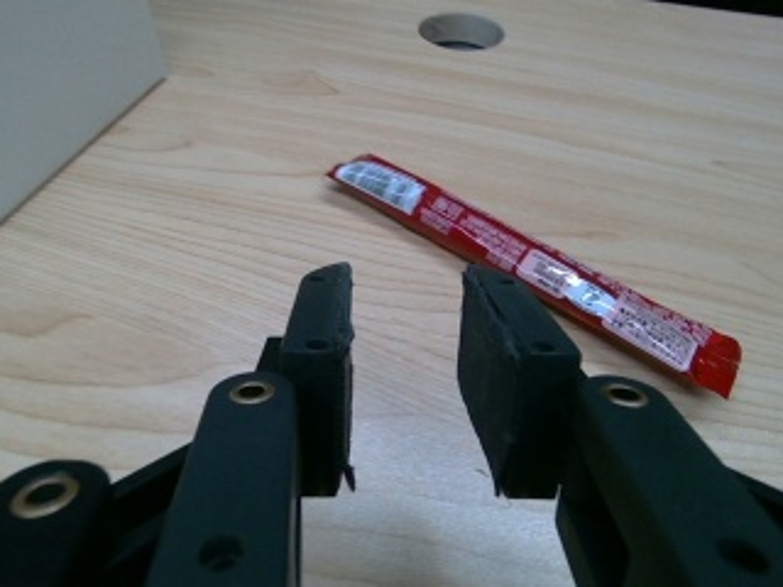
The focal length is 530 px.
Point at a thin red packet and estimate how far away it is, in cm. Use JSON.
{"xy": [701, 353], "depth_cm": 15.2}
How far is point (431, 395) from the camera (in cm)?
15.5
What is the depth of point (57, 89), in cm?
20.7
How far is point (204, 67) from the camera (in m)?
0.276
